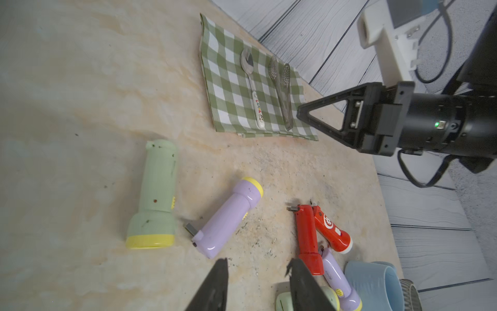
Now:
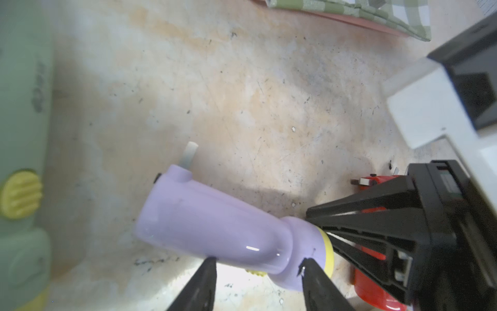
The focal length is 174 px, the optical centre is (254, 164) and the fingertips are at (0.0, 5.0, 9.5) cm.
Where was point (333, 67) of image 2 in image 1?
[272, 155]
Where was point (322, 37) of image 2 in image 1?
[265, 143]
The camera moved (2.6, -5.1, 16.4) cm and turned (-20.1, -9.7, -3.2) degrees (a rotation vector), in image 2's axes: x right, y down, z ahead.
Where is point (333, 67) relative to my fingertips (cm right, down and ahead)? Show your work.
Same point in image 1: (272, 155)
Lens distortion: small
Without the rotation = (272, 155) rotated by (20.1, 9.7, 3.2) degrees = (308, 90)
Disparity in x = 308 - 333 = -25 px
Pixels from centre = 308 - 254 = 54 px
Depth = (focal length * move right - pixels from centre * move ahead) / disparity = (174 * 2.6 - 54 * 16.4) / (-25) = (452.4 - 885.6) / (-25) = -433.2 / (-25) = 17.3 cm
Right of the camera ≈ 7.9 cm
Down from the camera ≈ -9.0 cm
From the fingertips = (right, down, depth) - fingertips = (7.9, -9.0, 17.3) - (0.0, 5.0, 9.5) = (7.9, -14.0, 7.8) cm
Between the fingers? no
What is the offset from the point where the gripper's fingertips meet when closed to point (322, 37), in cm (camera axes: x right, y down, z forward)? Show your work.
Same point in image 1: (265, 143)
Lens distortion: small, but non-square pixels can throw off triangulation
Depth by eye ≈ 17.1 cm
Right of the camera ≈ 6.7 cm
Down from the camera ≈ -11.7 cm
From the fingertips = (right, down, depth) - fingertips = (6.7, -11.7, 17.1) - (0.0, 5.0, 9.5) = (6.7, -16.7, 7.6) cm
Between the fingers? no
